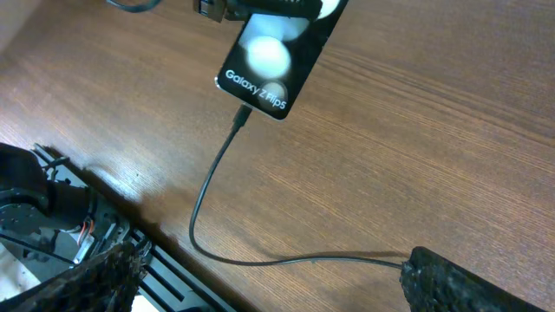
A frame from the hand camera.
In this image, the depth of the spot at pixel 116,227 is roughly 38.6 cm.
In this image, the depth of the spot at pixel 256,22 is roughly 24.6 cm.
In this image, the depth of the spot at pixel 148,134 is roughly 46.5 cm.
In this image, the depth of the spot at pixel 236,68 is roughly 24.7 cm.
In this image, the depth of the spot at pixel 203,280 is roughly 35.9 cm.
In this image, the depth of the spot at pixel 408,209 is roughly 31.7 cm.
